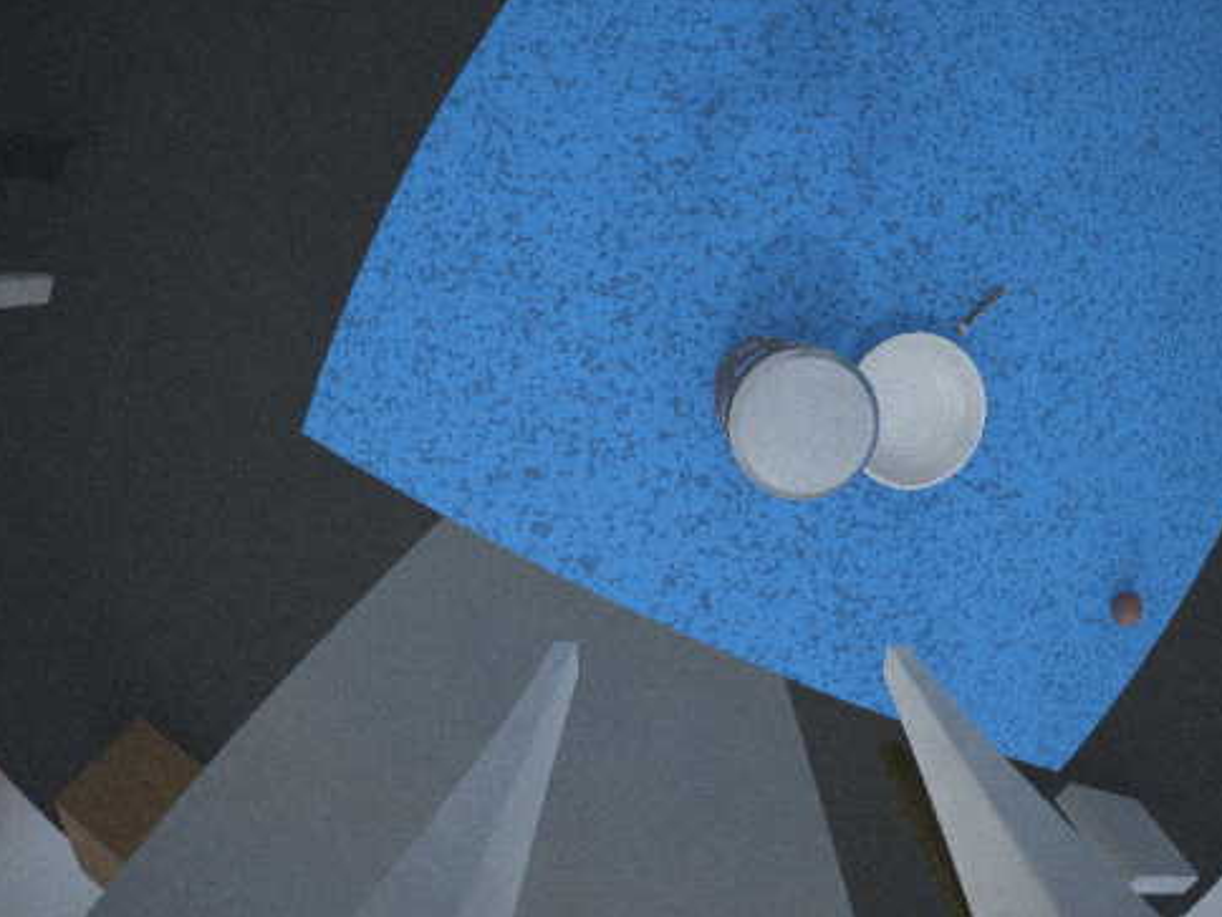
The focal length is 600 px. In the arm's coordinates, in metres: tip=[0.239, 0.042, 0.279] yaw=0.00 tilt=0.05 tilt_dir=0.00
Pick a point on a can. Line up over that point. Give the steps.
Can: pixel (796, 415)
Going straight down, the gripper lands at: (695, 444)
Gap right in the image ≈ 0.036 m
Gap up in the image ≈ 0.040 m
Image right, in the arm's axes = (cos(yaw), sin(yaw)) = (cos(0.00), sin(0.00)) = (1.000, 0.000)
Image up, in the arm's axes = (-sin(yaw), cos(yaw)) = (0.000, 1.000)
Move = gap right × image right + gap up × image up = 0.036 × (1.000, 0.000) + 0.040 × (0.000, 1.000) = (0.036, 0.040) m
Target = tip + move = (0.239, 0.042) + (0.036, 0.040) = (0.275, 0.082) m
Length of the move = √(0.036² + 0.040²) = 0.054 m
Lined up before the move (within 0.02 m)? 0.054 ≥ 0.02, so no
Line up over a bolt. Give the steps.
Bolt: pixel (978, 311)
Going straight down, the gripper lands at: (695, 444)
Gap right in the image ≈ 0.179 m
Gap up in the image ≈ 0.091 m
Image right, in the arm's axes = (cos(yaw), sin(yaw)) = (cos(0.00), sin(0.00)) = (1.000, 0.000)
Image up, in the arm's axes = (-sin(yaw), cos(yaw)) = (0.000, 1.000)
Move = gap right × image right + gap up × image up = 0.179 × (1.000, 0.000) + 0.091 × (0.000, 1.000) = (0.179, 0.091) m
Target = tip + move = (0.239, 0.042) + (0.179, 0.091) = (0.418, 0.133) m
Length of the move = √(0.179² + 0.091²) = 0.201 m
Lined up before the move (within 0.02 m)? 0.201 ≥ 0.02, so no
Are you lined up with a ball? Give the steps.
Ball: pixel (1127, 607)
Going straight down, the gripper lands at: (695, 444)
Gap right in the image ≈ 0.353 m
Gap up in the image ≈ -0.124 m
Image right, in the arm's axes = (cos(yaw), sin(yaw)) = (cos(0.00), sin(0.00)) = (1.000, 0.000)
Image up, in the arm's axes = (-sin(yaw), cos(yaw)) = (0.000, 1.000)
Move = gap right × image right + gap up × image up = 0.353 × (1.000, 0.000) + (-0.124) × (0.000, 1.000) = (0.353, -0.124) m
Target = tip + move = (0.239, 0.042) + (0.353, -0.124) = (0.592, -0.082) m
Length of the move = √(0.353² + (-0.124)²) = 0.374 m
Lined up (within 0.02 m)? 0.374 ≥ 0.02, so no
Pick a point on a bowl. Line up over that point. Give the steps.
Bowl: pixel (922, 410)
Going straight down, the gripper lands at: (695, 444)
Gap right in the image ≈ 0.145 m
Gap up in the image ≈ 0.025 m
Image right, in the arm's axes = (cos(yaw), sin(yaw)) = (cos(0.00), sin(0.00)) = (1.000, 0.000)
Image up, in the arm's axes = (-sin(yaw), cos(yaw)) = (0.000, 1.000)
Move = gap right × image right + gap up × image up = 0.145 × (1.000, 0.000) + 0.025 × (0.000, 1.000) = (0.145, 0.025) m
Target = tip + move = (0.239, 0.042) + (0.145, 0.025) = (0.384, 0.067) m
Length of the move = √(0.145² + 0.025²) = 0.147 m
Lined up before the move (within 0.02 m)? 0.147 ≥ 0.02, so no
